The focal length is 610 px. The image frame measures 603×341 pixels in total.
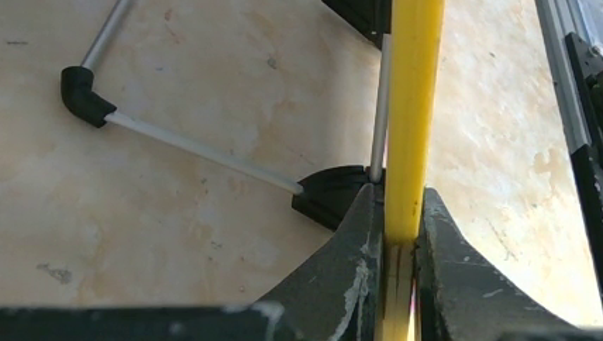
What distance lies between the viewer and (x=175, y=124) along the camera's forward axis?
0.856ft

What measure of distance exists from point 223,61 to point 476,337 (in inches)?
9.49

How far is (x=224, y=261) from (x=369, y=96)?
0.494 ft

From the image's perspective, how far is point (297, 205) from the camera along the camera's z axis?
10.76 inches

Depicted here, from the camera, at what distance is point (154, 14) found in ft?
0.937

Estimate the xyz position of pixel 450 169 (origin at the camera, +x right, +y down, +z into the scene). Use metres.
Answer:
(0.090, 0.000, 0.359)

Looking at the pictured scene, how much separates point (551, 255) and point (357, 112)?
0.161 m

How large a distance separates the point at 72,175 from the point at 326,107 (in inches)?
5.45

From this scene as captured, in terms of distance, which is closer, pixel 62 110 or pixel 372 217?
pixel 372 217

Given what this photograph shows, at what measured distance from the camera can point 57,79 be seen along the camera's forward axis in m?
0.241

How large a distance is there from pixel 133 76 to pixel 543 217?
0.274 meters

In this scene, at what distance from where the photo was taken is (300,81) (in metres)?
0.323

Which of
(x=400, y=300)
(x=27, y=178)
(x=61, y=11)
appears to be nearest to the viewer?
(x=400, y=300)

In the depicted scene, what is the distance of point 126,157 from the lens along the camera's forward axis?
0.787 ft

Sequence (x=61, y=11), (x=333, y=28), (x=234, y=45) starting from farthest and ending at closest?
1. (x=333, y=28)
2. (x=234, y=45)
3. (x=61, y=11)

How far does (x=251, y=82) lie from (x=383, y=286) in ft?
0.640

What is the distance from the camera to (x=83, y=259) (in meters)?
0.212

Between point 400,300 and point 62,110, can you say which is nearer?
point 400,300

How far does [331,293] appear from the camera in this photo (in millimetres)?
93

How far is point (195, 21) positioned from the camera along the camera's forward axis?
0.299m

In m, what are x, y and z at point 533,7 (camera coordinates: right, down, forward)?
(0.246, -0.173, 0.608)

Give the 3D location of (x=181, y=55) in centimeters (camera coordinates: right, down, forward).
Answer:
(-5.3, -5.2, 28.2)
